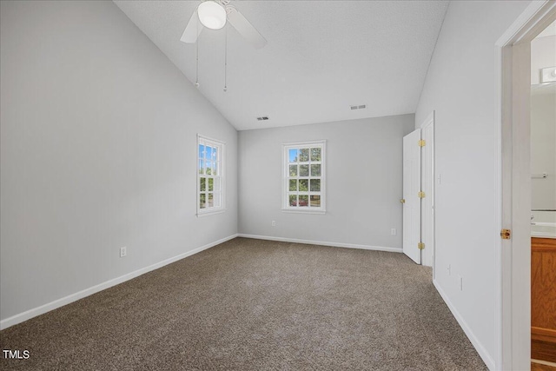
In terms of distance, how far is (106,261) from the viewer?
2881 millimetres

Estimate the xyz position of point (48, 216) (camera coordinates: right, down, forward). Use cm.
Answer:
(-223, 30, 235)

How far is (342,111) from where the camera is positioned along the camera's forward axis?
14.6 ft

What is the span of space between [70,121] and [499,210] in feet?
12.3

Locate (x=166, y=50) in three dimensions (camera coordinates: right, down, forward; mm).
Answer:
(-1656, -1998, 3604)

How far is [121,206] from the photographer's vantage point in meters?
3.04

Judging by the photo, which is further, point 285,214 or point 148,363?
point 285,214

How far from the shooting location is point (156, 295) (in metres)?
2.69

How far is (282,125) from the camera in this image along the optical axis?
16.8ft

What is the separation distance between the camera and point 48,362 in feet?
5.47

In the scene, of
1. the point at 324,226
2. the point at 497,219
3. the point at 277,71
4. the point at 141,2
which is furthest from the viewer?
the point at 324,226

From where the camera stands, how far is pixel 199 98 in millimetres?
4332

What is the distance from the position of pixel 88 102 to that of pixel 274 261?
3.18m

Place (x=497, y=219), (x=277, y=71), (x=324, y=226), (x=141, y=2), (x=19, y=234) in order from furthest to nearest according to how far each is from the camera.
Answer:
1. (x=324, y=226)
2. (x=277, y=71)
3. (x=141, y=2)
4. (x=19, y=234)
5. (x=497, y=219)

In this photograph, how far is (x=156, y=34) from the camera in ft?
11.0

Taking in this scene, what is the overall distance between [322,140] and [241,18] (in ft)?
10.2

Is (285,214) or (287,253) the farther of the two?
(285,214)

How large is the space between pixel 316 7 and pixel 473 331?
338cm

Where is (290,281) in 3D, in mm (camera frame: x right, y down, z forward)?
(160, 1224, 3082)

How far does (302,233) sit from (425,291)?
2.53 m

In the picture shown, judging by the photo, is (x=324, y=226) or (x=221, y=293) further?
(x=324, y=226)

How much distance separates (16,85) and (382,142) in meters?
4.77

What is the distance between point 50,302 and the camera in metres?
2.37
